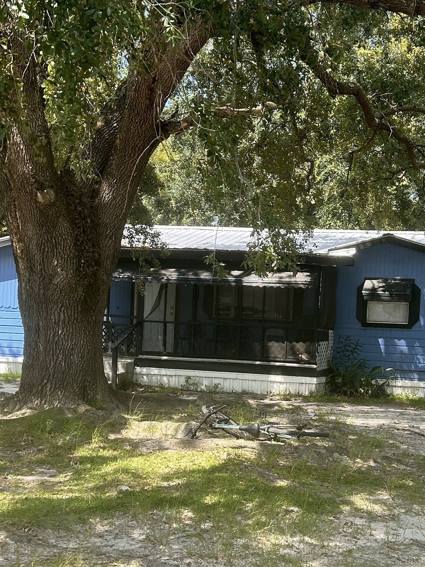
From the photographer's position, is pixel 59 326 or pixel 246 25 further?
pixel 59 326

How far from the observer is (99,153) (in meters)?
11.8

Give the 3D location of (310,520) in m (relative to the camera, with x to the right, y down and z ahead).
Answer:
(0.81, 1.95, 7.03)

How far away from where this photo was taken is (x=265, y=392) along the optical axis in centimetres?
1756

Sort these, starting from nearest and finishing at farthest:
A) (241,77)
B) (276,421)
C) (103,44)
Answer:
(103,44), (241,77), (276,421)

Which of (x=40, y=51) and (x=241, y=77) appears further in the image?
(x=241, y=77)

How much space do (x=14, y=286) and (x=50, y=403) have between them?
9.69 m

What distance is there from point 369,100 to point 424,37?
1.21m

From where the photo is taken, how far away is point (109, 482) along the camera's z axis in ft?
26.7

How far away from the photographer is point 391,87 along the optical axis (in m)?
13.3

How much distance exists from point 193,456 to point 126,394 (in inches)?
171

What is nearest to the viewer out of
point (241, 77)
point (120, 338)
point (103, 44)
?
point (103, 44)

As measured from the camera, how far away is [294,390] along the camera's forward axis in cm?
1762

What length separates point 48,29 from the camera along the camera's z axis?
7.00 m

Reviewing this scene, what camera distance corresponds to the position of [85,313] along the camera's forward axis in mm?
11657

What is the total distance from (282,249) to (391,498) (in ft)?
24.9

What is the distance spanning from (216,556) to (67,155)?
19.9ft

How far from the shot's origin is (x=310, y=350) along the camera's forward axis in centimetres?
1786

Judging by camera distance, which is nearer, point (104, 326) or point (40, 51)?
point (40, 51)

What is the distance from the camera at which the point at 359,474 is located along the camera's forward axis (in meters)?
8.88

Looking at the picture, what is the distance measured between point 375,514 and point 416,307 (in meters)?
11.5

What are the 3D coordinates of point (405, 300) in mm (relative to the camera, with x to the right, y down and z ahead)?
(4135, 365, 18449)

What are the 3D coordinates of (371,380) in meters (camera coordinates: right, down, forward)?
(3.31, 2.02, 17.88)
